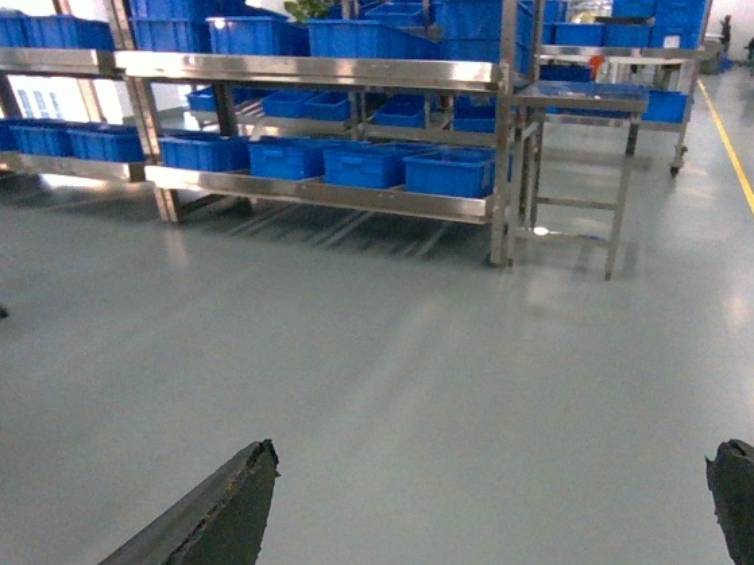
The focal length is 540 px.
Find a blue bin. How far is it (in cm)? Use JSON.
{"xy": [456, 171], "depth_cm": 234.1}
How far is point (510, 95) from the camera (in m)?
2.214
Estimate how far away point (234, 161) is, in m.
2.784
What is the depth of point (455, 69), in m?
2.108
